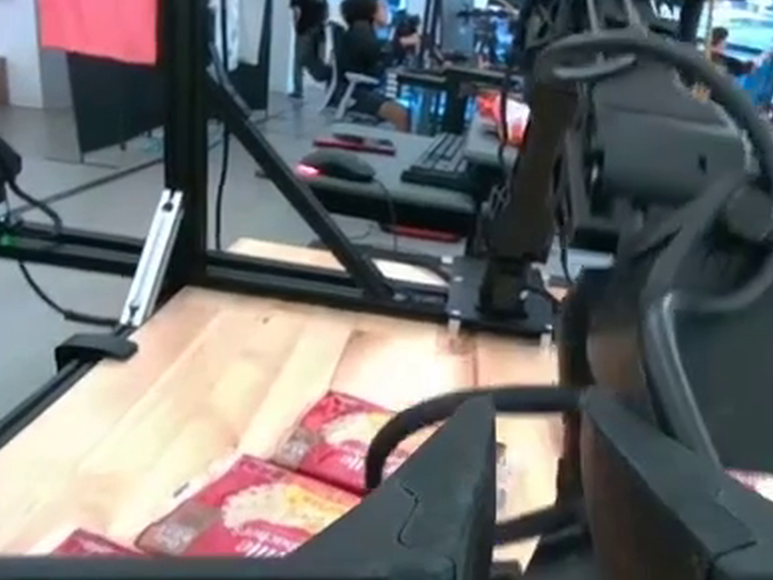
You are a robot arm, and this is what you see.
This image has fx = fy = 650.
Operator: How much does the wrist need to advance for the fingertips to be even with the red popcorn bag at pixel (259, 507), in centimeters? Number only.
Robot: 25.0
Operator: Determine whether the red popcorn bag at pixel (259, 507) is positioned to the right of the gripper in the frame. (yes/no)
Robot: No.
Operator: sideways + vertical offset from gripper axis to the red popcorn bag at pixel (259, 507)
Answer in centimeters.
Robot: 15.6 left / 21.3 down
